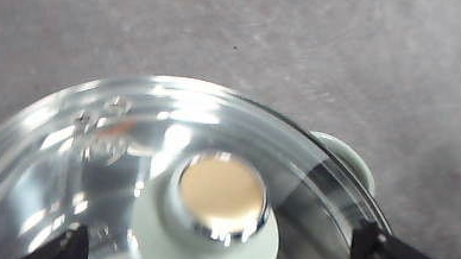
Identify the one nearer the gripper fingertips: the lid seen at (x=152, y=214) or the knob seen at (x=208, y=226). Answer in a sentence.
=> From the fingertips, the nearer of the lid seen at (x=152, y=214) and the knob seen at (x=208, y=226) is the knob.
